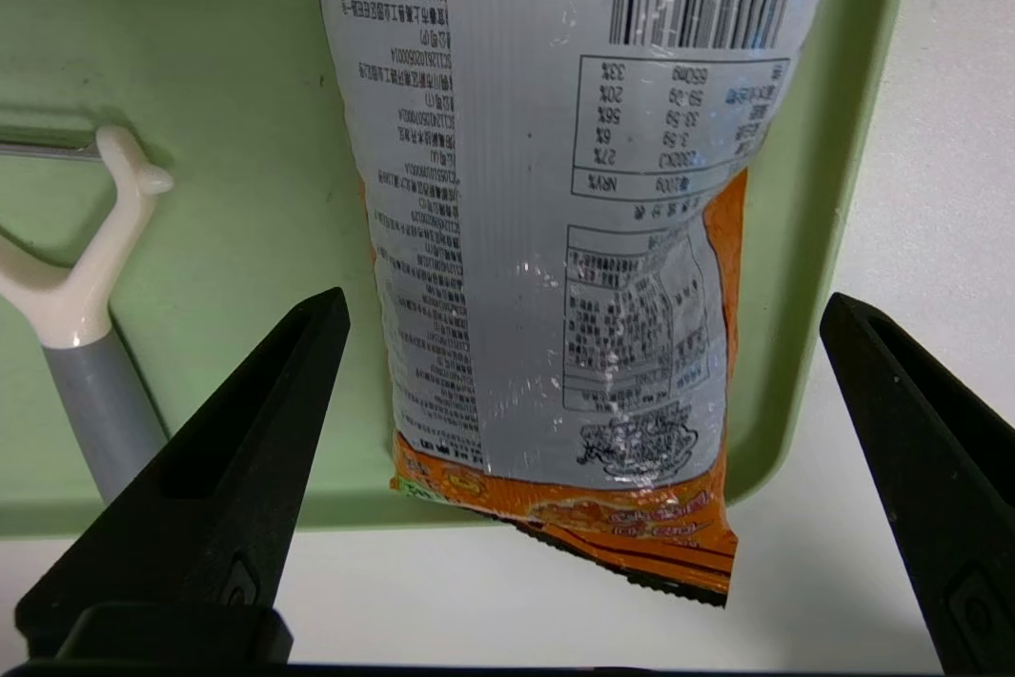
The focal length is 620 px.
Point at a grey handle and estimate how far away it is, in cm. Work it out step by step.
Location: (111, 414)
Opposite edges: (72, 427), (147, 395)
Size in the image = sqrt((147 - 72)^2 + (427 - 395)^2) = 82 px
Real size ≈ 2.4 cm
Distance = focal length * real size / size in the image = 620 * 2.4 / 82 = 18.1 cm
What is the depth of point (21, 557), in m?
0.26
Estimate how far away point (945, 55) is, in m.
0.13
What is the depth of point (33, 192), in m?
0.15
